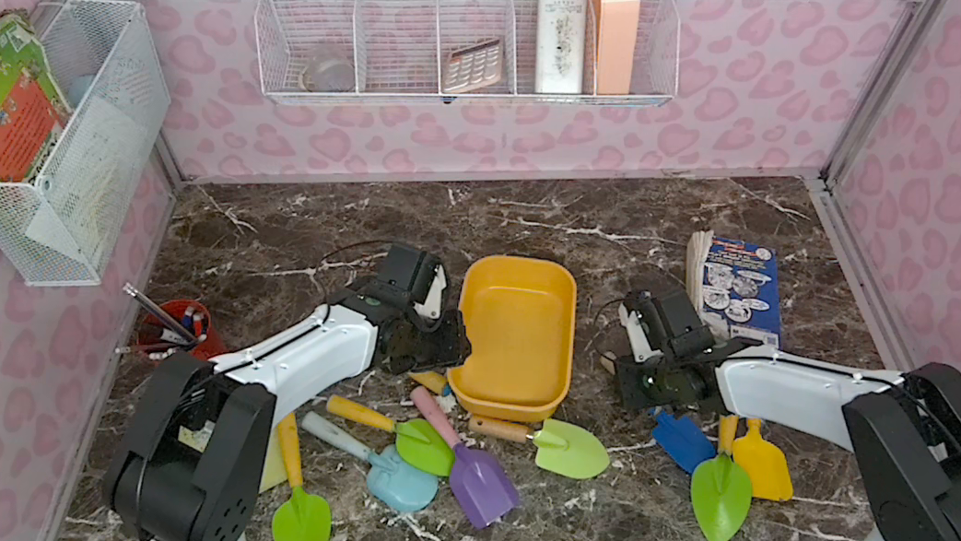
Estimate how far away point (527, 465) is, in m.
0.90
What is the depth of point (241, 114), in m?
1.17
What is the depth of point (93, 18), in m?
1.00
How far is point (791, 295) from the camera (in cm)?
107.3
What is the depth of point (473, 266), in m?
1.02
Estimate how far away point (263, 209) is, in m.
1.20
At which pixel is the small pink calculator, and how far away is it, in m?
(479, 64), 0.963 m
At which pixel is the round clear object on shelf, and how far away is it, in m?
(323, 74), 0.948 m
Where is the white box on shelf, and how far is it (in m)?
(561, 17), 0.935 m
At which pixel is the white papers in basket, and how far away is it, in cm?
(98, 147), 87.4 cm
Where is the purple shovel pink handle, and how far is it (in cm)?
(485, 490), 86.8 cm
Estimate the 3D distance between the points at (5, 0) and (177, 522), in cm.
70.7
